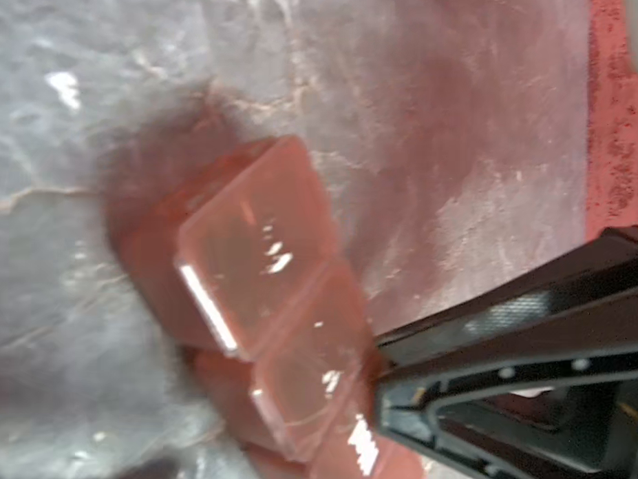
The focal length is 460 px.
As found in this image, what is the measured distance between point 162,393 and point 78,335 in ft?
0.07

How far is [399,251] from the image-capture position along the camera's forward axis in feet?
0.60

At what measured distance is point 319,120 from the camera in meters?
0.14

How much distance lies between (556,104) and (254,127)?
0.37 metres

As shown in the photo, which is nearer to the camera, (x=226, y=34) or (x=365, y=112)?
(x=226, y=34)

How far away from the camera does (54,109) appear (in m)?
0.08

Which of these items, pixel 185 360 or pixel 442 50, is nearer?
pixel 185 360

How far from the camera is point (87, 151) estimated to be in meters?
0.09

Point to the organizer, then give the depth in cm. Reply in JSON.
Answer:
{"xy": [257, 285], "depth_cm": 8.8}

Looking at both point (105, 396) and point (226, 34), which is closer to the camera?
point (105, 396)

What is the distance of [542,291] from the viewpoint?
12.8cm

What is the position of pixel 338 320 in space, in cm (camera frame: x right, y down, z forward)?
(0.4, 1.8, 10.7)

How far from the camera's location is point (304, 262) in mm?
99

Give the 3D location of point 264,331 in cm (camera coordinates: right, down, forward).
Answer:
(-1.1, 1.7, 8.9)

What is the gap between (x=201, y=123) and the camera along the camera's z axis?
108mm

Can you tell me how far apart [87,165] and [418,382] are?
83mm

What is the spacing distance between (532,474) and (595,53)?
600 mm

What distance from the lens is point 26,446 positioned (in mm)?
74
